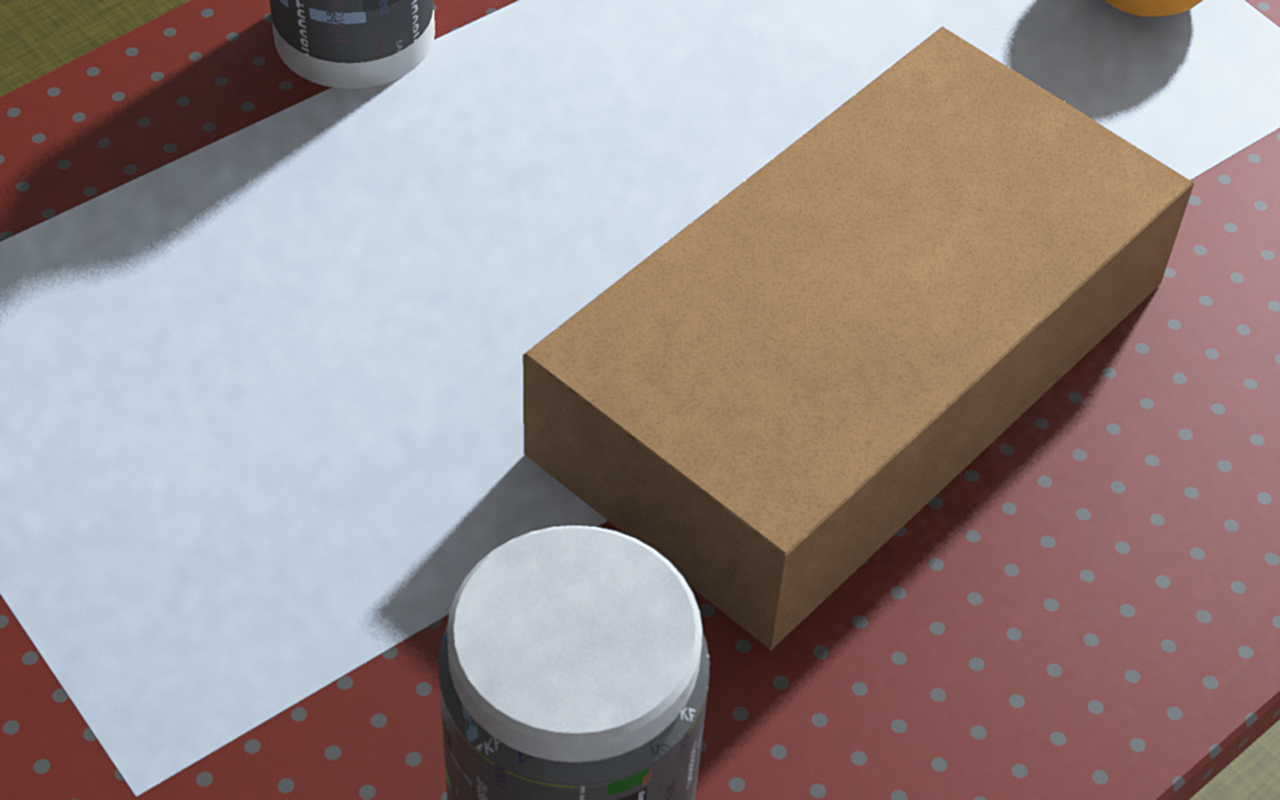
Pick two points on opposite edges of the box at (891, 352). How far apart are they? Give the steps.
True size ≈ 13.6 cm
Endpoints: (736, 187), (983, 450)
Size in pixels = √((983 - 736)² + (450 - 187)²) = 361 px
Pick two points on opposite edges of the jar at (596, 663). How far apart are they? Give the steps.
True size ≈ 8.0 cm
Endpoints: (438, 663), (708, 663)
Size in pixels = 708 - 438 = 270 px
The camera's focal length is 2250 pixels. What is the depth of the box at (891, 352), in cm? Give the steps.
Distance from the camera = focal length × true size / size in pixels = 2250 × 13.6 / 361 = 84.8 cm
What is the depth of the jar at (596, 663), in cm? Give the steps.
Distance from the camera = focal length × true size / size in pixels = 2250 × 8.0 / 270 = 66.7 cm
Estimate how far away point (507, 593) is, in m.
0.66
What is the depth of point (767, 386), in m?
0.79
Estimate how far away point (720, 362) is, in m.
0.80
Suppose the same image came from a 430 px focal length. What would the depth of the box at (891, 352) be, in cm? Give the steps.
Distance from the camera = focal length × true size / size in pixels = 430 × 13.6 / 361 = 16.2 cm
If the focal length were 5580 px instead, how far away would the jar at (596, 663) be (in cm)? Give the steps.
Distance from the camera = focal length × true size / size in pixels = 5580 × 8.0 / 270 = 165.3 cm
